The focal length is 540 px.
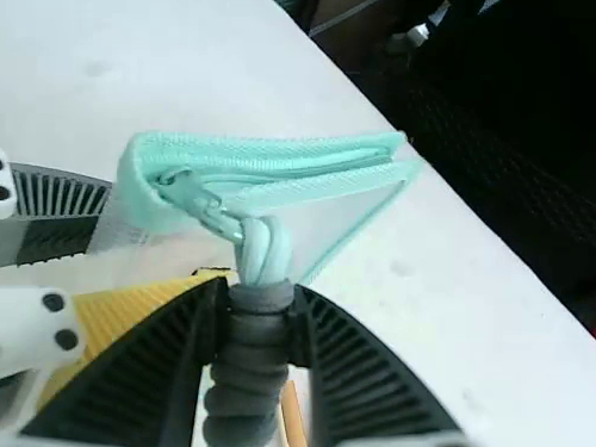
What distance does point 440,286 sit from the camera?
42.9 centimetres

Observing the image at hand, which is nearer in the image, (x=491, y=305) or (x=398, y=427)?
(x=398, y=427)

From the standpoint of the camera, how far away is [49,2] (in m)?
0.416

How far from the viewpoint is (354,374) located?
0.100 m

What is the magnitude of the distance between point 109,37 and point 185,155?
0.337 meters

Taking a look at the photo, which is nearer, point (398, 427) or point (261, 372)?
point (398, 427)

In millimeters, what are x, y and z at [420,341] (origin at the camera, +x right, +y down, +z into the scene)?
(89, 86, 400)

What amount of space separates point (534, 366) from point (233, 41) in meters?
0.363

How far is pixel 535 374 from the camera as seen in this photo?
42.5cm

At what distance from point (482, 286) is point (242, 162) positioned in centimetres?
35.3

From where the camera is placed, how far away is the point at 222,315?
127 millimetres

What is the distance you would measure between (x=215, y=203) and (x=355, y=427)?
2.51 inches

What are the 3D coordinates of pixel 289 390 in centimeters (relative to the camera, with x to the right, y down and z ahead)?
(-0.6, 10.6, 34.4)

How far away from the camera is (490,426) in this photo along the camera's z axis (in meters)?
0.391

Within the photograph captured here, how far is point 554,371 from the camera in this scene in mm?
433

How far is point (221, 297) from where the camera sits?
0.128 meters

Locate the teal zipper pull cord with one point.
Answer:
[256,238]

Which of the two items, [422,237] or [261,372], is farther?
[422,237]
